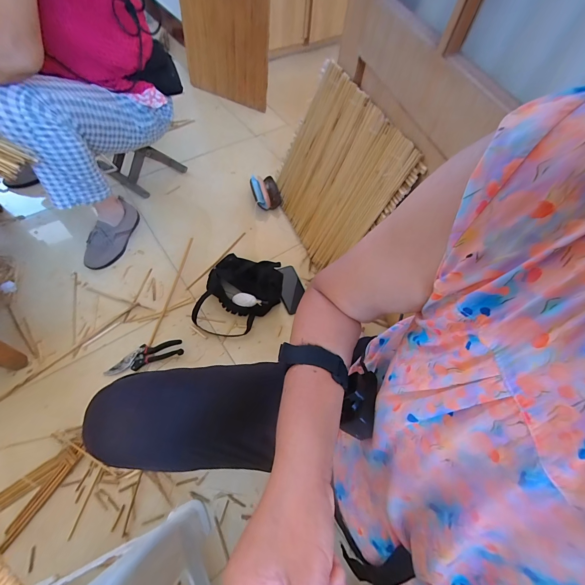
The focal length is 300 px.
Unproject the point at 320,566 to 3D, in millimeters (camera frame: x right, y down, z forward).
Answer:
(17, 166, 184)

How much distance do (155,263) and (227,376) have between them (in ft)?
2.285

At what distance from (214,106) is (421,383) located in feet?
5.304

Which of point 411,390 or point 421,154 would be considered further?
point 421,154

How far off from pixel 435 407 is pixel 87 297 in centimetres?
95.9

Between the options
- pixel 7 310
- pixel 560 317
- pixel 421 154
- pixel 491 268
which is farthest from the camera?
pixel 7 310

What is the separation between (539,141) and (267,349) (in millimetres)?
744

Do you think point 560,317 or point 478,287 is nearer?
point 560,317

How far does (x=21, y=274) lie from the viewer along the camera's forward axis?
34.94 inches

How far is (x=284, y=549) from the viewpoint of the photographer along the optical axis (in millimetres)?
188

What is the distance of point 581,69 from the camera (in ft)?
1.514

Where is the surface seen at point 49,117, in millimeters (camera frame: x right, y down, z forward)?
(-498, -357, 623)

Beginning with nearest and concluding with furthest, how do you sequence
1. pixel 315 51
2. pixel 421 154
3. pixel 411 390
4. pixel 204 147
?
pixel 411 390 < pixel 421 154 < pixel 204 147 < pixel 315 51

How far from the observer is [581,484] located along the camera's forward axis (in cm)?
16.3

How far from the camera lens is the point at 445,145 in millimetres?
595

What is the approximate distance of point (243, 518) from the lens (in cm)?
64.9

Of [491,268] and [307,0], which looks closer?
[491,268]

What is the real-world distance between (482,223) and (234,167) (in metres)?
1.214

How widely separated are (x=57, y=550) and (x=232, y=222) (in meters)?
0.953

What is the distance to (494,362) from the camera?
7.81 inches

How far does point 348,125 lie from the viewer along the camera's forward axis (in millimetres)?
822

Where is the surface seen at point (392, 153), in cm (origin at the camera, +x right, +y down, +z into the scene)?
(22.5, -31.1, 68.2)

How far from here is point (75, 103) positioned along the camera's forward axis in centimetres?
67.0
